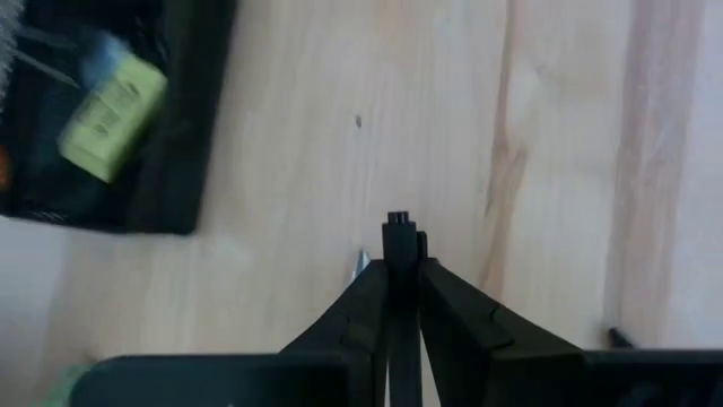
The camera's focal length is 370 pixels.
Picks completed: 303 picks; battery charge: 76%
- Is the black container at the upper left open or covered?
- Open at the top
- Need the closer of the point seen at x=397, y=219 and the surface at x=219, y=201 to the camera. Tell me briefly.
- That's the point seen at x=397, y=219.
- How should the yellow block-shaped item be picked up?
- Grip its sides gently, lift straight up
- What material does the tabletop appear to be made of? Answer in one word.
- Wood
- I want to know how far the black organizer seen at x=173, y=171 is from the camera. Tell me briefly.
- That's 147 mm.
- Need depth of the surface at x=17, y=314 from the camera. Tell me briefly.
- I'd estimate 164 mm.
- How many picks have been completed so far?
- 303 picks have been completed so far.
- Tell me the distance between the point seen at x=397, y=219 and the black organizer seen at x=173, y=171. Tell me briefly.
- Straight line: 98 mm.
